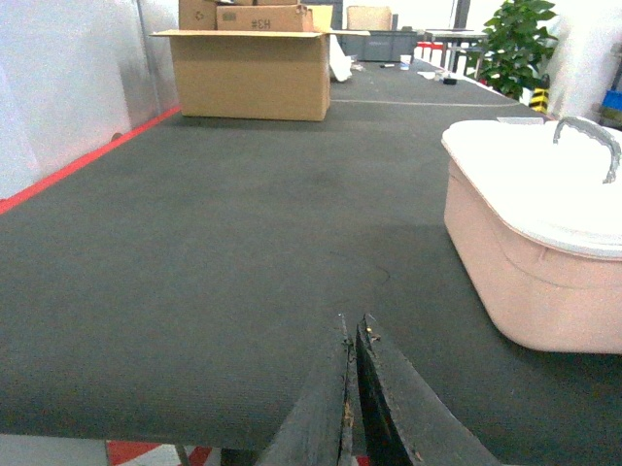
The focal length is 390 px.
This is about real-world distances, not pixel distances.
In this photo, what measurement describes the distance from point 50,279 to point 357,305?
38.5cm

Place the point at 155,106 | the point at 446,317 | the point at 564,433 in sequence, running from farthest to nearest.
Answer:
the point at 155,106 > the point at 446,317 > the point at 564,433

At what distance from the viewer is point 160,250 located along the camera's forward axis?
552mm

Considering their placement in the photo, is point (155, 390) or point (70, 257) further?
point (70, 257)

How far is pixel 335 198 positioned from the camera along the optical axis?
71.4 centimetres

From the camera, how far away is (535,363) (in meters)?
0.379

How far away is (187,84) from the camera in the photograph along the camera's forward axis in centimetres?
120.4

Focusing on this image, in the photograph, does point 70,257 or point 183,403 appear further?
point 70,257

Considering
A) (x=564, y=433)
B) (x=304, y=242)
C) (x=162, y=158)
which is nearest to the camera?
(x=564, y=433)

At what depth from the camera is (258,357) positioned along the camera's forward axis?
38.6 centimetres

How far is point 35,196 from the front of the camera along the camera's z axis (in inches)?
27.96

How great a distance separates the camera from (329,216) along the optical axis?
25.55 inches

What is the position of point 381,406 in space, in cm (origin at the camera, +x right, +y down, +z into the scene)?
(1.1, 3.0, 7.0)

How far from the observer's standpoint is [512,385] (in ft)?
1.181

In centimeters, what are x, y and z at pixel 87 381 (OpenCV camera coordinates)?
(-21.5, 13.2, 36.6)

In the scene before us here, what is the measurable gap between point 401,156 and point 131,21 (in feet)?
2.841

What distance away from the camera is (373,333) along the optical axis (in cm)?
9.0

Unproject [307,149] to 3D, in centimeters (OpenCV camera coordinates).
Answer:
(-2.5, -23.2, 97.8)

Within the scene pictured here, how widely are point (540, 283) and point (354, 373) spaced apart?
300 millimetres

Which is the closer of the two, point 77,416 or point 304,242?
point 77,416

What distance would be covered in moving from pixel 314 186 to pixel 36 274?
1.521 feet

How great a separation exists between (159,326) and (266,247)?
0.193 m

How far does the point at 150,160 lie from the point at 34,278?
0.464 meters
